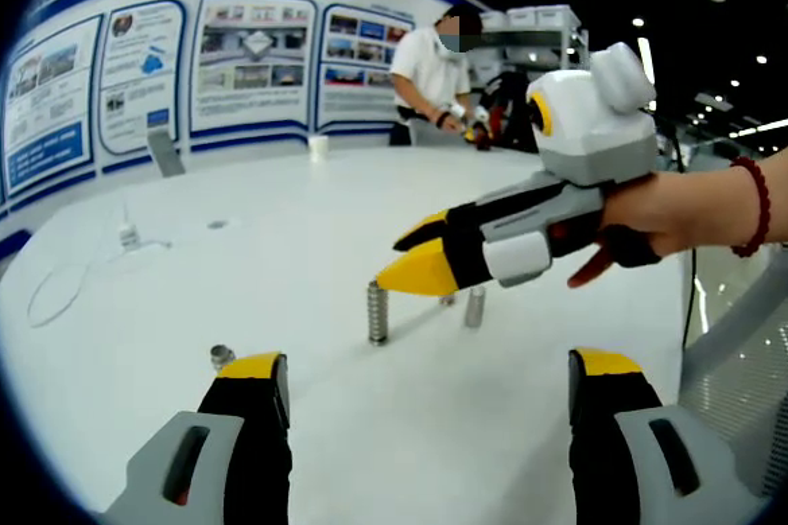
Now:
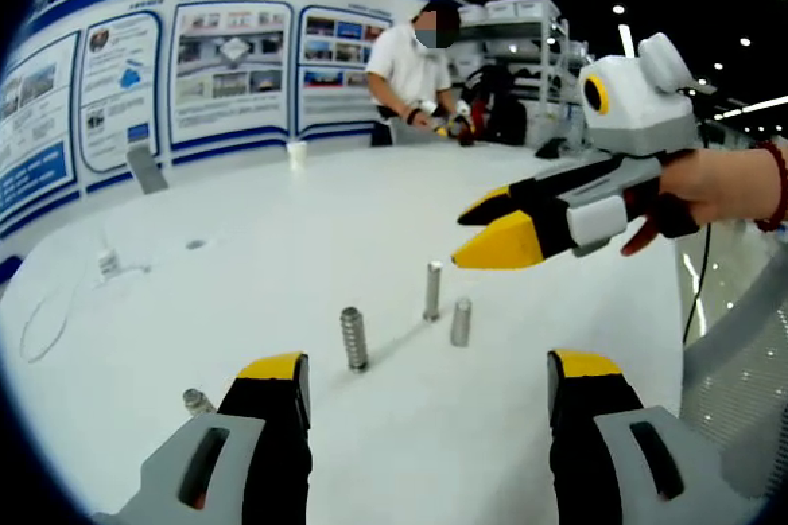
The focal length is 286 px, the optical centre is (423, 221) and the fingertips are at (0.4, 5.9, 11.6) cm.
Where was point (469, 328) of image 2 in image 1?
[483, 313]
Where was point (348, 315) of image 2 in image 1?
[374, 287]
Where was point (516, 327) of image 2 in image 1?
[527, 316]
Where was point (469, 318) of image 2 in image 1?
[482, 304]
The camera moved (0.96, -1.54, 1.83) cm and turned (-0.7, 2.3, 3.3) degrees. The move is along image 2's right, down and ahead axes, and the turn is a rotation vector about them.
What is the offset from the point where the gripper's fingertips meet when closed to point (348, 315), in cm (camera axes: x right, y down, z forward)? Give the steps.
Match in image 1: (374, 287)
Lens distortion: too large to triangulate
Depth by eye ≈ 17.6 cm
Right of the camera ≈ -4.9 cm
Down from the camera ≈ 6.2 cm
Offset = (right, down, depth) - fingertips = (-4.9, 6.2, 17.6) - (0.4, 5.9, 11.6) = (-5.3, 0.3, 6.0) cm
Between the fingers? no
